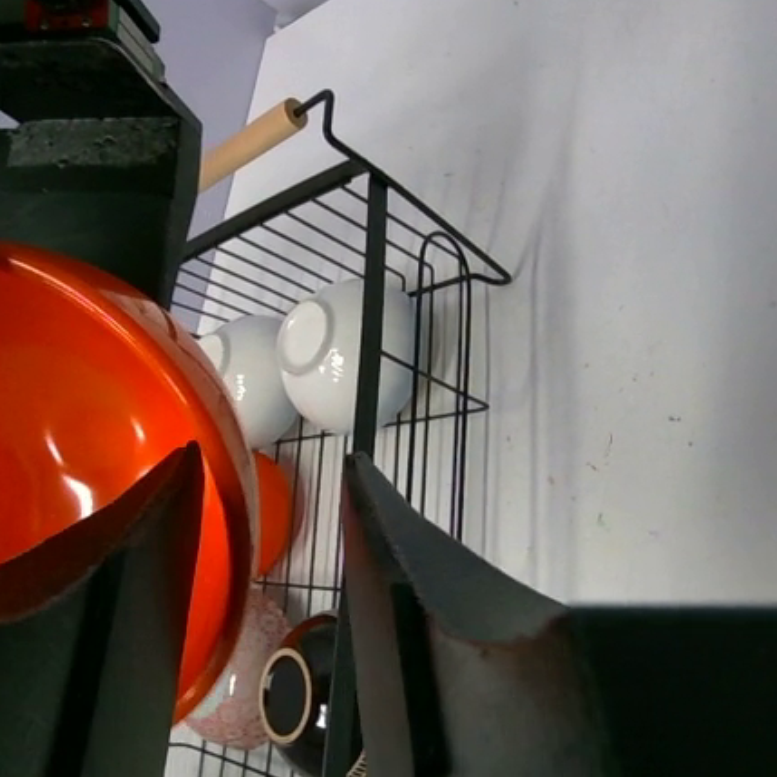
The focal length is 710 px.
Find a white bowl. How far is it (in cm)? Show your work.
Position in the image: (239, 350)
Edges: (234, 320), (286, 430)
Apparent span = √((286 − 234)² + (430 − 320)²) = 122 px
Real span ≈ 10.0 cm
Depth = focal length × real span ÷ apparent span = 710 × 10.0 ÷ 122 = 58.2 cm
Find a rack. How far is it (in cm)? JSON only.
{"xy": [292, 261], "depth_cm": 64.4}
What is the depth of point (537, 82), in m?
0.517
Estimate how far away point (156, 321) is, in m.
0.133
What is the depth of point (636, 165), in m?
0.439
